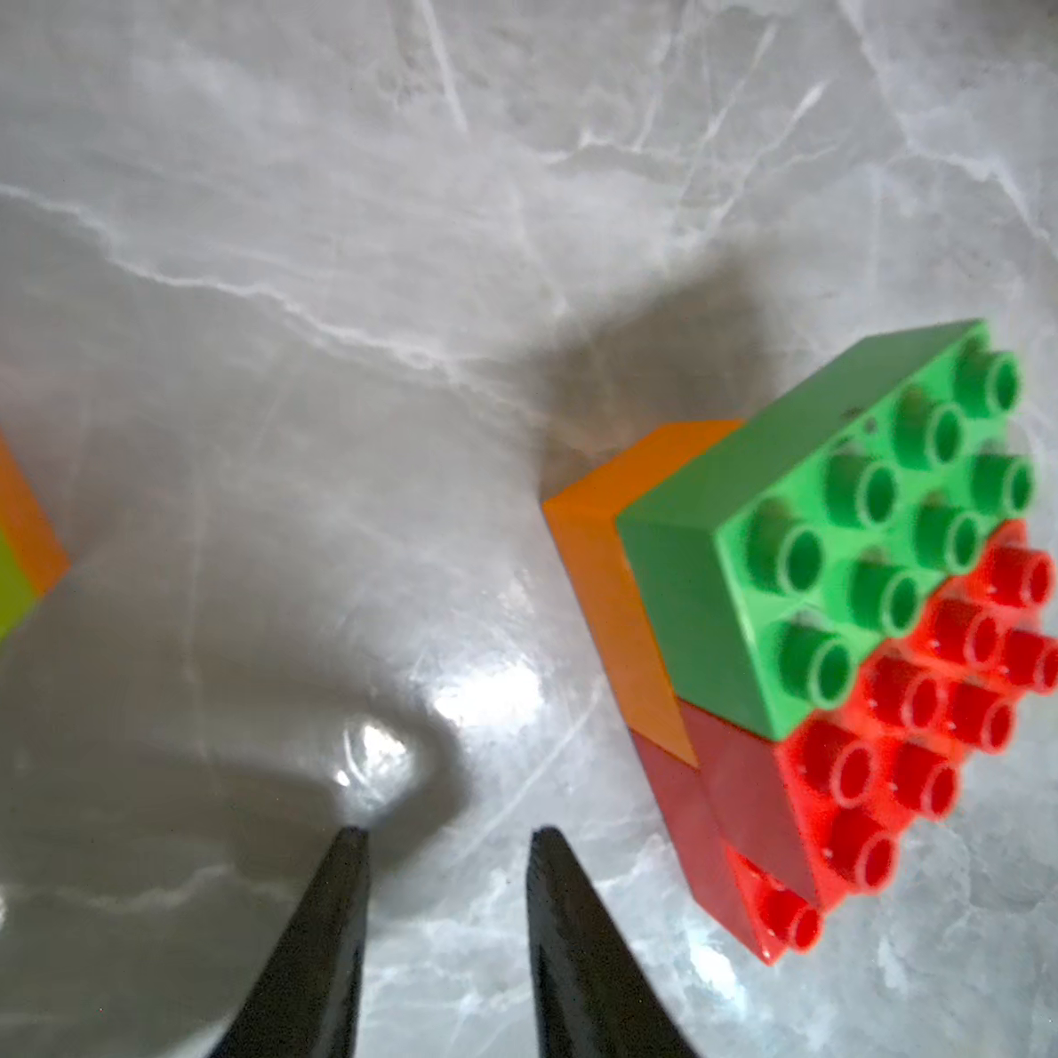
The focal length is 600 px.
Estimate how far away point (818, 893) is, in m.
0.09
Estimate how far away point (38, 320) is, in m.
0.08
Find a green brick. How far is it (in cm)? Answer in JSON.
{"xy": [797, 542], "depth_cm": 7.6}
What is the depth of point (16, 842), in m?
0.08
